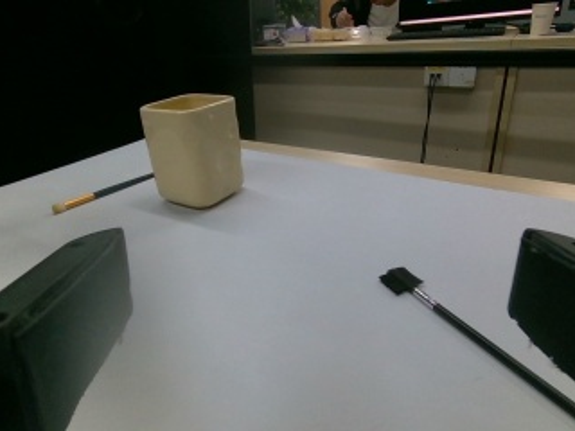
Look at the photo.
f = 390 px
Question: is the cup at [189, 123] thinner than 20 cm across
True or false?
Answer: True.

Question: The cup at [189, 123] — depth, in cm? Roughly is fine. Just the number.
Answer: 38

